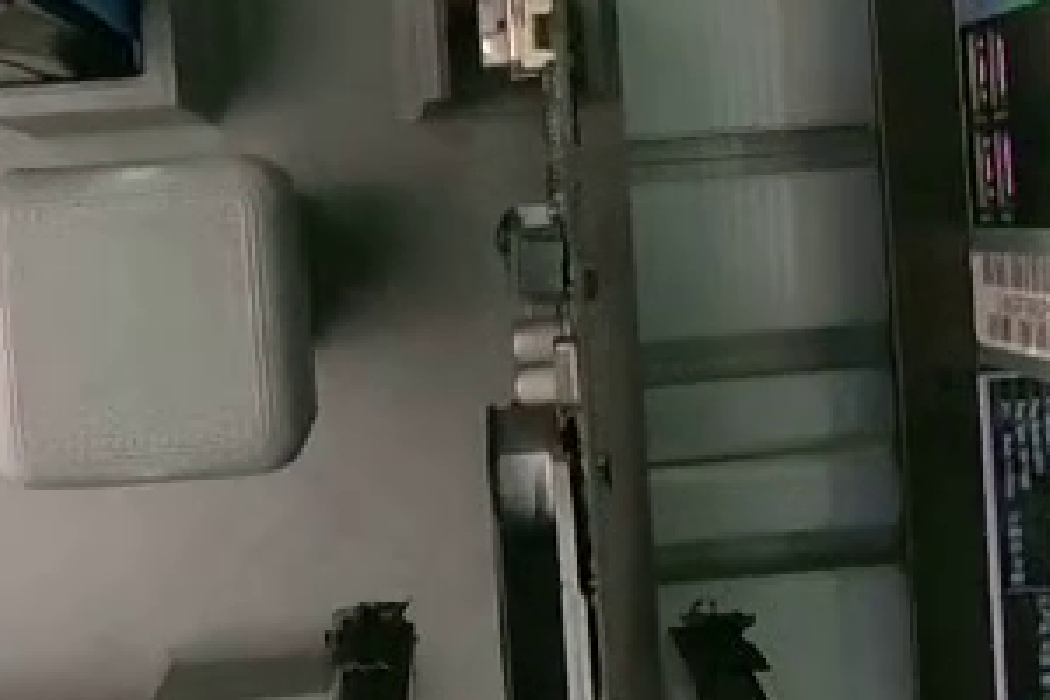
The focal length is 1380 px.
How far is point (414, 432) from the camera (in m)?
0.265
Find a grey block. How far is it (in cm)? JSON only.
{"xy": [141, 292], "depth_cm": 12.2}
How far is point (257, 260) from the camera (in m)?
0.122
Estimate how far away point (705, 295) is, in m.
0.271
